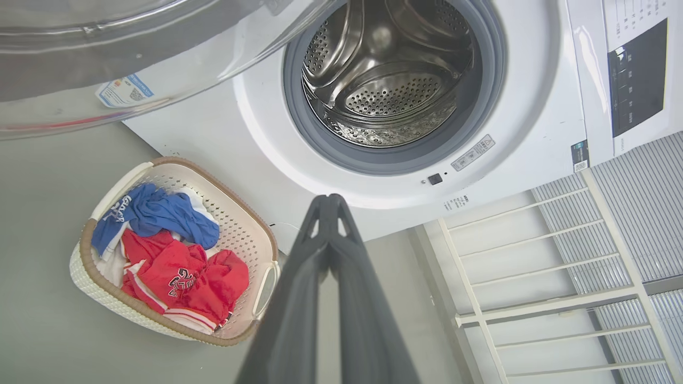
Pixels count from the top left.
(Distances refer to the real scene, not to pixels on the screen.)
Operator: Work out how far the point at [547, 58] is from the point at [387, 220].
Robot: roughly 15.6 inches
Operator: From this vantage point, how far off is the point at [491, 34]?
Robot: roughly 13.9 inches
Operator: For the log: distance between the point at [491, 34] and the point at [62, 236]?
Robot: roughly 27.7 inches
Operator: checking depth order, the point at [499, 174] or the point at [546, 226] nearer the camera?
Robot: the point at [499, 174]
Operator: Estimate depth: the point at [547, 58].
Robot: roughly 13.8 inches
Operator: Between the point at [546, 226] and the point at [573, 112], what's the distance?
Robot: roughly 52.3 inches
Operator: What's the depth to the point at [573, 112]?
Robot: roughly 15.2 inches
